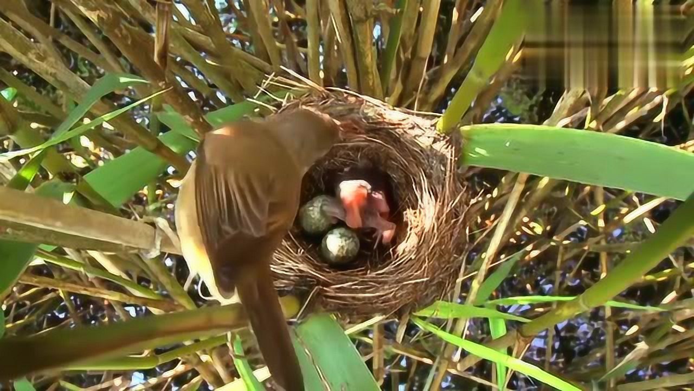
### Which one is more distant from the lens: pixel (376, 109) or pixel (221, 155)?
pixel (376, 109)

### Which one is more in the foreground, the woven nest or pixel (503, 152)?
pixel (503, 152)

### Can you tell if pixel (569, 264) is more than 30 cm away from the camera? (yes/no)
yes

### What's the camera's distance to the speckled egg near (339, 246)?
44 cm

### what's the real distance the speckled egg near (339, 246) to the woven nest near (413, 214)
3 cm

### how far pixel (503, 152) from pixel (376, 109)
9 cm

### How distant is pixel (569, 264) from pixel (221, 155)?
18 cm

